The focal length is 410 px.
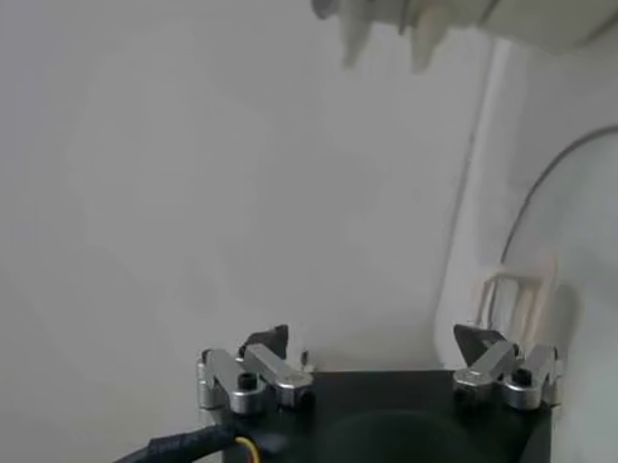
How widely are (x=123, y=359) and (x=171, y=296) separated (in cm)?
16.6

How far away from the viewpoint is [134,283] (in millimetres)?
768

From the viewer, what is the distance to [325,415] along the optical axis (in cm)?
14.8

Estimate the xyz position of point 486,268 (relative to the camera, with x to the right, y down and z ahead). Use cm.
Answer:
(20.8, 4.3, 46.6)

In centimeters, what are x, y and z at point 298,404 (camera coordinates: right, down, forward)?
(-0.3, 6.4, 15.4)

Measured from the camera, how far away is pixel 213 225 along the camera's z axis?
0.73 metres

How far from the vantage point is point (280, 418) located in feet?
0.49

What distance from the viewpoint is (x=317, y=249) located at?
70.8 centimetres

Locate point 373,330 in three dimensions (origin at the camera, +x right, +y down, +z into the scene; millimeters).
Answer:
(114, 174, 719)

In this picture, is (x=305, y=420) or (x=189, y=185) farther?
(x=189, y=185)

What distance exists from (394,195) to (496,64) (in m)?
0.24

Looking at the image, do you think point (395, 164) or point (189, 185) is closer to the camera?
point (395, 164)

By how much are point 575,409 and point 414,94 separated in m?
0.50

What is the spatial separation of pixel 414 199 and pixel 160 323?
50.9 cm

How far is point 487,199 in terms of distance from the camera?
0.50 m

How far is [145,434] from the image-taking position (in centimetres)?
84.6

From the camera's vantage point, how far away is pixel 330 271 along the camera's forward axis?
71.2cm

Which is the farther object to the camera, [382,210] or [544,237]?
[382,210]

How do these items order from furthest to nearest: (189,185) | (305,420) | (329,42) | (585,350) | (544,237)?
(189,185) > (329,42) > (544,237) > (585,350) > (305,420)

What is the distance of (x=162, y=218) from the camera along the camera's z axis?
0.73 meters

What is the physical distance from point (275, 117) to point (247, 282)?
28.6 cm

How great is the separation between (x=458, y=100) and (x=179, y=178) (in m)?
0.47

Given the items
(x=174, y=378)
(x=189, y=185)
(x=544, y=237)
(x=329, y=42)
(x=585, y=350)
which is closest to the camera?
(x=585, y=350)
